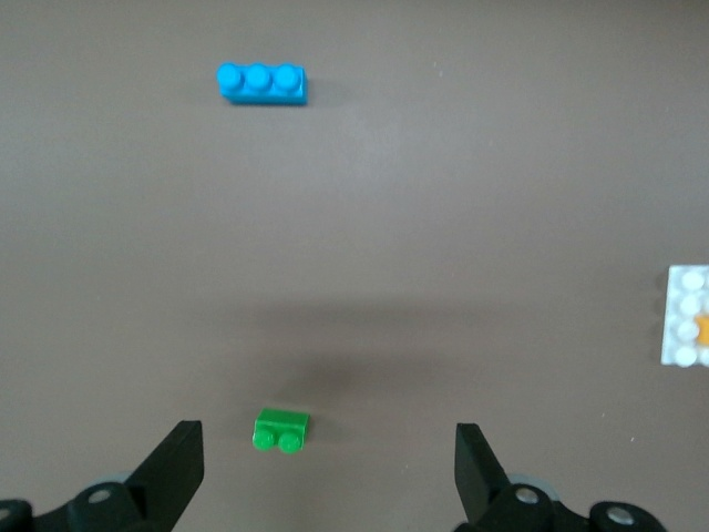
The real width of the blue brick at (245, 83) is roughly 45 mm.
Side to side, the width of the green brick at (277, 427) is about 44 mm.
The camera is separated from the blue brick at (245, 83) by 471 mm.
